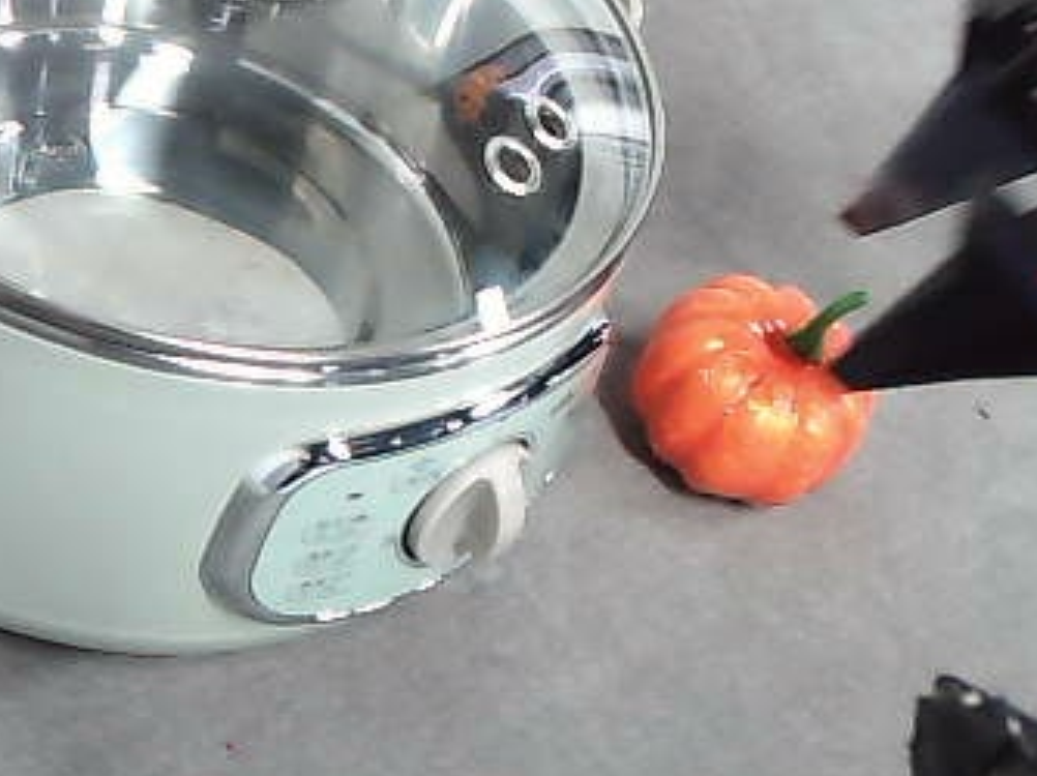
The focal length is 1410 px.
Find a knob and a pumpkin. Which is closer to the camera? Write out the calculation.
Knob: at (470, 519), depth ~ 35.0 cm
Pumpkin: at (740, 398), depth ~ 47.2 cm
Comparison: 35.0 < 47.2
Answer: knob
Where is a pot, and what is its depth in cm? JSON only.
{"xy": [166, 150], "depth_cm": 48.2}
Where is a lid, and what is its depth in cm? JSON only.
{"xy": [166, 54], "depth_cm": 45.3}
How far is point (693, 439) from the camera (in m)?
0.478
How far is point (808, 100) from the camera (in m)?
0.681
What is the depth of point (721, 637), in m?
0.464
